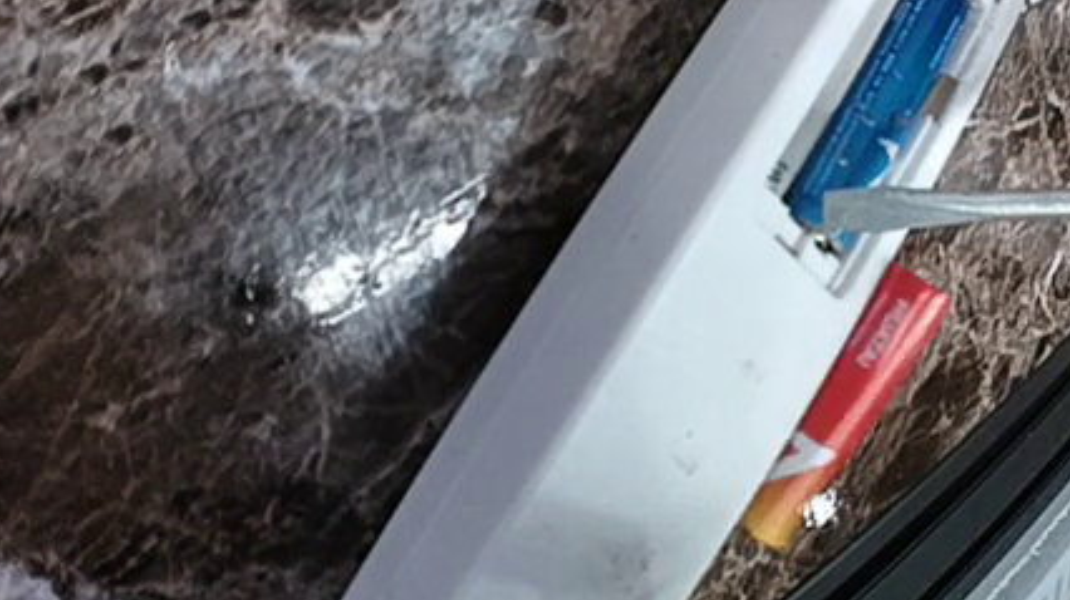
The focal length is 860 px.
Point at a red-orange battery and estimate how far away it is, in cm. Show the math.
Location: (902, 315)
Edges: (770, 545), (923, 283)
Span in the image = √((923 - 770)² + (545 - 283)²) = 303 px
Real span ≈ 4.5 cm
Depth = focal length × real span / span in the image = 860 × 4.5 / 303 = 12.8 cm
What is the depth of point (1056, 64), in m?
0.182
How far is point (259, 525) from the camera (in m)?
0.088
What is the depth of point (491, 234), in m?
0.101
